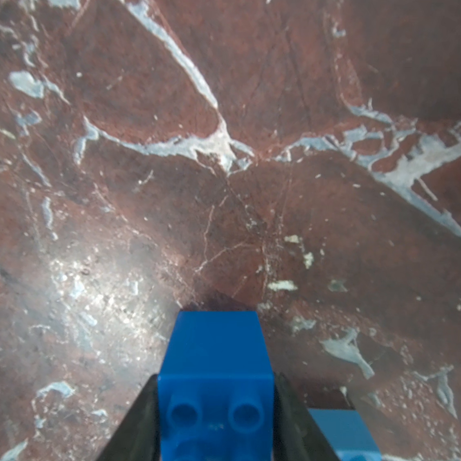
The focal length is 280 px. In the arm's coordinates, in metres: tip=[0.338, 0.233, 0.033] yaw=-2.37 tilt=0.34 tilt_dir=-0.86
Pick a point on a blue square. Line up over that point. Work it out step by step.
Blue square: at (214, 350)
Spot straight below the gripper: (217, 387)
Gap right in the picture ~ -0.001 m
Gap up in the picture ~ 0.016 m
Picture right, in the arm's axes = (cos(yaw), sin(yaw)) = (cos(-2.37), sin(-2.37)) = (-0.717, -0.697)
Picture up, in the arm's axes = (-sin(yaw), cos(yaw)) = (0.697, -0.717)
Move = gap right * picture right + gap up * picture up = -0.001 * (-0.717, -0.697) + 0.016 * (0.697, -0.717) = (0.012, -0.011) m
Target = tip + move = (0.338, 0.233) + (0.012, -0.011) = (0.350, 0.222) m
Length of the move = sqrt(0.012**2 + (-0.011)**2) = 0.016 m
Lined up already (within 0.02 m)? 0.016 < 0.02, so yes
